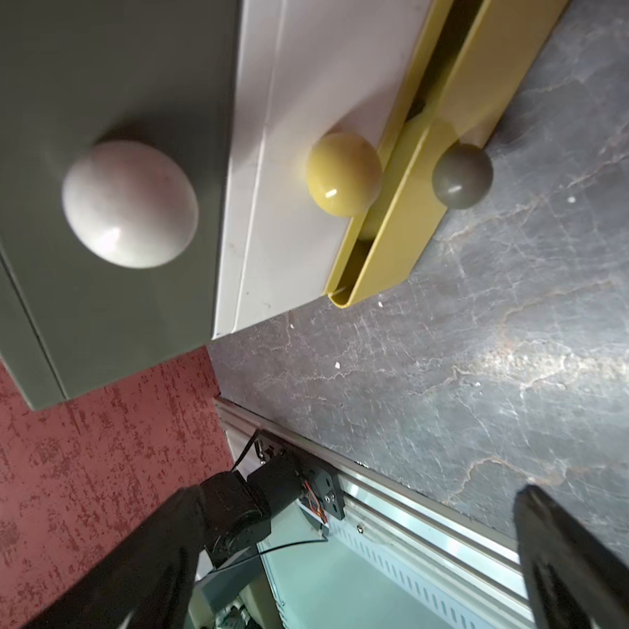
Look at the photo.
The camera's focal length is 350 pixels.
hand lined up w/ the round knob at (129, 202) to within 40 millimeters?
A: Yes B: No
B: No
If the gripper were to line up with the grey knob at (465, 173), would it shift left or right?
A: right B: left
A: right
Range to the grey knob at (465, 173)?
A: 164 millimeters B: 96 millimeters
A: 164 millimeters
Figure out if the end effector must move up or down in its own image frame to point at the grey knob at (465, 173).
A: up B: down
A: up
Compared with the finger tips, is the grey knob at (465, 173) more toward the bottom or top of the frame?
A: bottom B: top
B: top
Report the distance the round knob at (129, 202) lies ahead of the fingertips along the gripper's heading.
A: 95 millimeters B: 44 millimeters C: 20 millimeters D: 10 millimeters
C: 20 millimeters
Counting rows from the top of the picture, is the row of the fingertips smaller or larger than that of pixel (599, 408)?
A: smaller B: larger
B: larger
